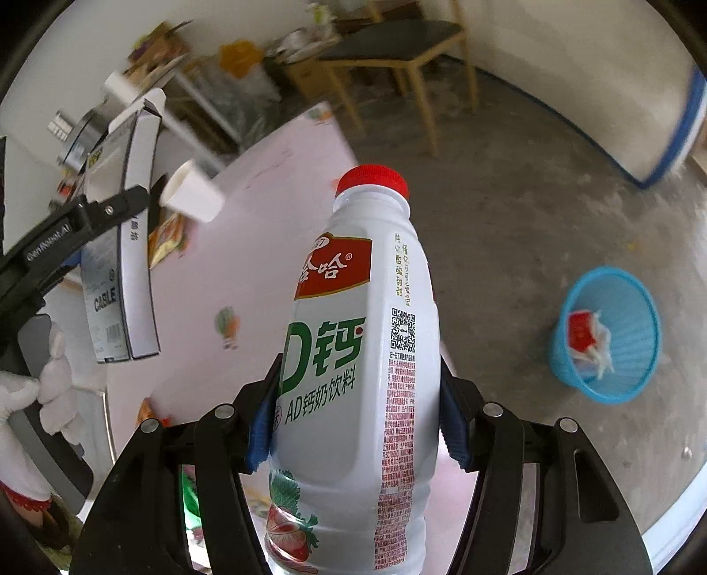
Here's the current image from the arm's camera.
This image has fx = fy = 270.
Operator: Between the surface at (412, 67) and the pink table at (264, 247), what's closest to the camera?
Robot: the pink table at (264, 247)
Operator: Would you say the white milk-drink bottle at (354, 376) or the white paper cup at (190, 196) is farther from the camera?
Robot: the white paper cup
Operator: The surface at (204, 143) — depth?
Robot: 47.9 in
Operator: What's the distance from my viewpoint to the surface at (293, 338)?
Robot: 3.7 in
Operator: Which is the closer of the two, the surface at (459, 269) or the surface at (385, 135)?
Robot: the surface at (459, 269)
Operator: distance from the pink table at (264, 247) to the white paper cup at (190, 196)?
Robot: 5.4 in
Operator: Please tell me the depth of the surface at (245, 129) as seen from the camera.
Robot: 46.8 in
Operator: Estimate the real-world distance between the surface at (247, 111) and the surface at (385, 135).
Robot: 33.6 in
